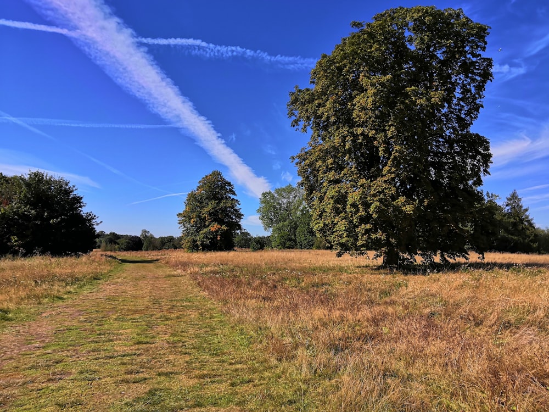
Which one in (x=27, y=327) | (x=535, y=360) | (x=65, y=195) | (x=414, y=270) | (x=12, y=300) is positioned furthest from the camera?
(x=65, y=195)

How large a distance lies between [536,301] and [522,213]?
61748 mm

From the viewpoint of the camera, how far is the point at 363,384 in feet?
11.1

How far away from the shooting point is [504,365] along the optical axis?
3625mm

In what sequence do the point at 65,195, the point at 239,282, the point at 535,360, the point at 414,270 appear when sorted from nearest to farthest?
the point at 535,360, the point at 239,282, the point at 414,270, the point at 65,195

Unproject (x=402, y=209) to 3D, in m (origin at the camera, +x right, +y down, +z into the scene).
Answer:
(6.06, 0.17, 12.95)

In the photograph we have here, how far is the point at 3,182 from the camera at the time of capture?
104ft

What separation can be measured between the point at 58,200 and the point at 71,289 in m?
23.9

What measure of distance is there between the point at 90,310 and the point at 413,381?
8352mm

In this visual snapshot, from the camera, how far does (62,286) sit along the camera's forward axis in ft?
36.6

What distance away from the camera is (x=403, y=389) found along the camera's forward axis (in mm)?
3338

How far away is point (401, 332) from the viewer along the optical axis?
5184mm

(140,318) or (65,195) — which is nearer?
(140,318)

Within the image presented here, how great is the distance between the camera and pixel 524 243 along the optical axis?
160 feet

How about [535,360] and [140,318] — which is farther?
[140,318]

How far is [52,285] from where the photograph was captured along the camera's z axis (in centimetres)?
1095

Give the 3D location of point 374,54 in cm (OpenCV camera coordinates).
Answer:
(537, -811, 1468)

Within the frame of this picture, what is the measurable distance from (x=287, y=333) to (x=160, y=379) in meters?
2.52

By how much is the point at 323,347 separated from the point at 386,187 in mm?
10757

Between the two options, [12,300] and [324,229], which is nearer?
[12,300]

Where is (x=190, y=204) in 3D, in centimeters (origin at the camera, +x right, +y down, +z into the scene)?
(-1419, -23, 4641)

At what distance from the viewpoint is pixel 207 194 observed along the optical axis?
46.2 metres

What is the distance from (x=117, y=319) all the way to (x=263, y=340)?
4.03 m
